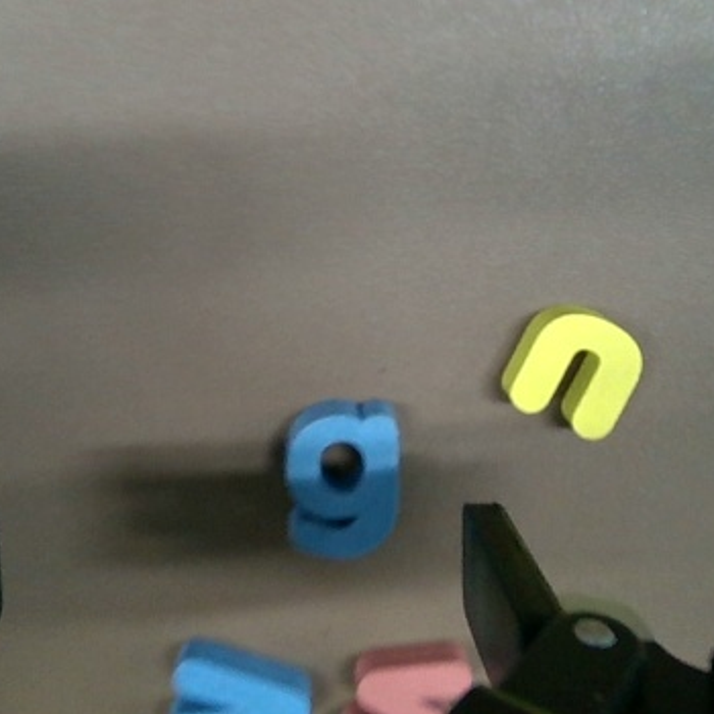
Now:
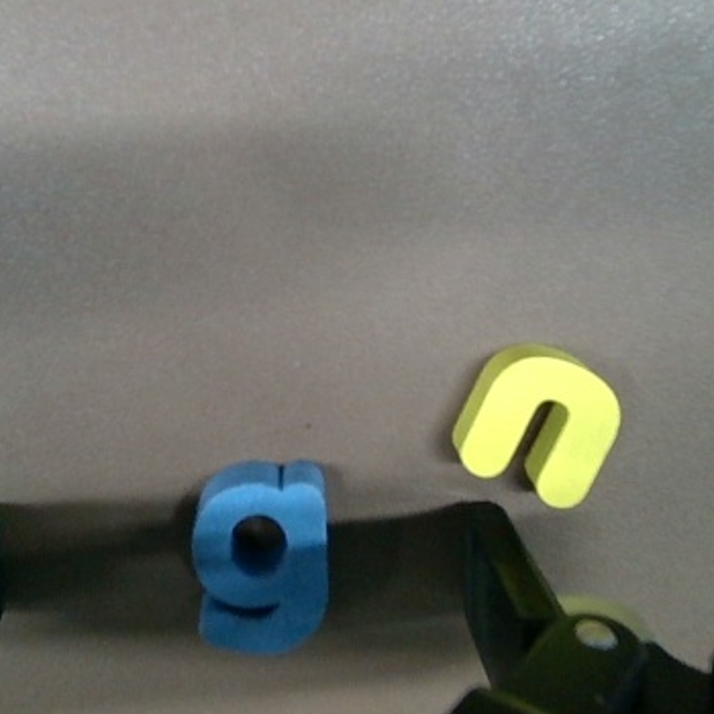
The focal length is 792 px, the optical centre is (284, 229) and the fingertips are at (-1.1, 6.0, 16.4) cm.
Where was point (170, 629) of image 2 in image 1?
[255, 538]
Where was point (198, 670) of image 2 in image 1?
[280, 574]
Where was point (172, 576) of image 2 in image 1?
[263, 492]
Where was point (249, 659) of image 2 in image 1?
[330, 562]
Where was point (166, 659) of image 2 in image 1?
[256, 564]
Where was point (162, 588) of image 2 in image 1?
[251, 503]
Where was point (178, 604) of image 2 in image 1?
[266, 516]
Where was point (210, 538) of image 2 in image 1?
[301, 461]
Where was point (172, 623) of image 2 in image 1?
[258, 532]
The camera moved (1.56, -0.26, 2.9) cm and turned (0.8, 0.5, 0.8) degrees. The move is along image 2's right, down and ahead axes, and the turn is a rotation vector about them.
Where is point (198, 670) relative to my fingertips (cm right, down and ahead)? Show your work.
Match in image 1: (280, 574)
Lens distortion: small
With the camera's turn undone = (280, 574) rotated by (-0.8, -0.5, -0.8) degrees = (278, 587)
Parallax in y = 587 - 670 = -83 px
Pixels from centre = 587 - 229 = 358 px
Depth = (focal length * move down - pixels from centre * move ahead) / parallax = (792 * (-0.26) - 358 * 2.9) / (-83) = (-205.92 - 1038.2) / (-83) = -1244.12 / (-83) = 15.0 cm
Right of the camera = (x - centre x) * depth / focal length = (198 - 284) * 15.0 / 792 = -1.6 cm
Down from the camera = (y - centre y) * depth / focal length = (670 - 229) * 15.0 / 792 = 8.4 cm
From the fingertips = (right, down, depth) - fingertips = (-1.6, 8.4, 15.0) - (-1.1, 6.0, 16.4) = (-0.5, 2.4, -1.4) cm
Between the fingers? no
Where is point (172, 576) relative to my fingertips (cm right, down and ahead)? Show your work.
Match in image 1: (263, 492)
Lens distortion: small
With the camera's turn undone = (263, 492) rotated by (-0.8, -0.5, -0.8) degrees = (260, 505)
Parallax in x = 260 - 172 = 88 px
Pixels from centre = 260 - 284 = -24 px
Depth = (focal length * move right - pixels from centre * move ahead) / parallax = (792 * 1.56 - (-24) * 2.9) / 88 = (1235.52 - (-69.6)) / 88 = 1305.12 / 88 = 14.8 cm
Right of the camera = (x - centre x) * depth / focal length = (172 - 284) * 14.8 / 792 = -2.1 cm
Down from the camera = (y - centre y) * depth / focal length = (576 - 229) * 14.8 / 792 = 6.5 cm
From the fingertips = (right, down, depth) - fingertips = (-2.1, 6.5, 14.8) - (-1.1, 6.0, 16.4) = (-1.0, 0.5, -1.6) cm
Between the fingers? yes
